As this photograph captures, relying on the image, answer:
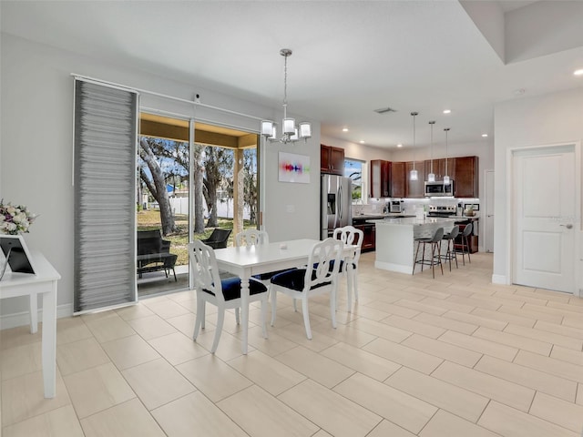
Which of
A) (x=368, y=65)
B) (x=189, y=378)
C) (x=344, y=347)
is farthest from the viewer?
(x=368, y=65)

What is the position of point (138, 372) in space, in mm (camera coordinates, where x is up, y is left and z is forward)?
(-1103, 1090, 2289)

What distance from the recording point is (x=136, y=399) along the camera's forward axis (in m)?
1.98

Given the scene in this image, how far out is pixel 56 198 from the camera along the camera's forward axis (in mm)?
3287

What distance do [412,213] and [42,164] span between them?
8503mm

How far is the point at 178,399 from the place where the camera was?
1979 mm

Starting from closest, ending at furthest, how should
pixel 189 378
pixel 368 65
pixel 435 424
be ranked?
1. pixel 435 424
2. pixel 189 378
3. pixel 368 65

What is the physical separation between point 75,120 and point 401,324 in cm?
394

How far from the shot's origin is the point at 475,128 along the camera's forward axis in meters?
6.60

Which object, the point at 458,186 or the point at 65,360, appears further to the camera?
the point at 458,186

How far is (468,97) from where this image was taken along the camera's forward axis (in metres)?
4.64

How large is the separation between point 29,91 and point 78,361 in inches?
102

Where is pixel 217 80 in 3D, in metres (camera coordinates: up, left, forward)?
(1.75, 0.94, 4.07)

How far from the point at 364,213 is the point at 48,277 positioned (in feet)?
25.2

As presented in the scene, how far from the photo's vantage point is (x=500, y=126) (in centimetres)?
475

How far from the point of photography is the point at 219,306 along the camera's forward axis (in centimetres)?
256

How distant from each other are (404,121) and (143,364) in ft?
18.6

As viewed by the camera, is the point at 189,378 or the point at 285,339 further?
the point at 285,339

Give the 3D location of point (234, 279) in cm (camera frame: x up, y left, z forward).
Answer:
(-56, 52, 294)

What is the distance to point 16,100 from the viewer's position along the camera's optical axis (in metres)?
3.05

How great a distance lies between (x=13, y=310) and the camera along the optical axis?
3072mm

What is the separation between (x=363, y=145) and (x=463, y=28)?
5.70 meters

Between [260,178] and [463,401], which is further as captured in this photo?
[260,178]
